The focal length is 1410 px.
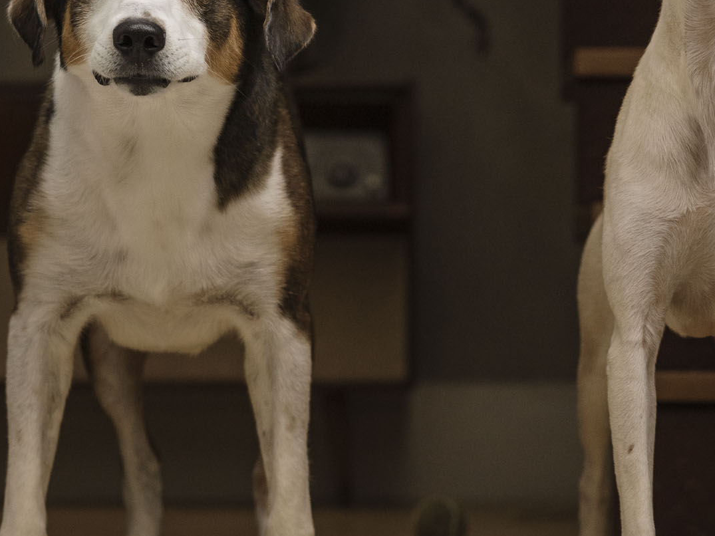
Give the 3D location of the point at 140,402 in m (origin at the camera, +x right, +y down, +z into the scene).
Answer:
(-0.44, 0.27, 2.88)

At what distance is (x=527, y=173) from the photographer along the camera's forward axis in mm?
5292

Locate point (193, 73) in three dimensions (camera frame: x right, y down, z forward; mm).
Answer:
(-257, -306, 2218)

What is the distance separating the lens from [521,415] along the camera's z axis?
524cm

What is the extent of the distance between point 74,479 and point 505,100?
2.13m

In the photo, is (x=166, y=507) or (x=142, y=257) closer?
(x=142, y=257)

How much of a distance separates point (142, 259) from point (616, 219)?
80 centimetres

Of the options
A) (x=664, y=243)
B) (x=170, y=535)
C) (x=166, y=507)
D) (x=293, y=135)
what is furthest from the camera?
(x=166, y=507)

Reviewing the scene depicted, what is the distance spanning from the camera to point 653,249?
2.14 meters

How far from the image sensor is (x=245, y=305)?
2.43 m

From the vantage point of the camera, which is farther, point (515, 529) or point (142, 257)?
point (515, 529)

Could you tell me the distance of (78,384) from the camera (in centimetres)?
483

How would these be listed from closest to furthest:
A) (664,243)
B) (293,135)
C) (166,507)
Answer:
(664,243) → (293,135) → (166,507)

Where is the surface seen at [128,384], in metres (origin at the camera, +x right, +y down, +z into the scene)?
(-0.46, 0.23, 2.84)

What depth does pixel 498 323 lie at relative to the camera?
5.27m

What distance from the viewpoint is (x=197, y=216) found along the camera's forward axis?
7.82 ft

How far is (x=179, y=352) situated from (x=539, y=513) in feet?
7.85

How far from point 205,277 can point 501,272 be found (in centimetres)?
300

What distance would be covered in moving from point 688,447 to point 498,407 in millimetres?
1954

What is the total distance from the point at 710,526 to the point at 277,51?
1.65 m

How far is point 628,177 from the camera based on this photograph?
2165 mm

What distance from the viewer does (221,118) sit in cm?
241
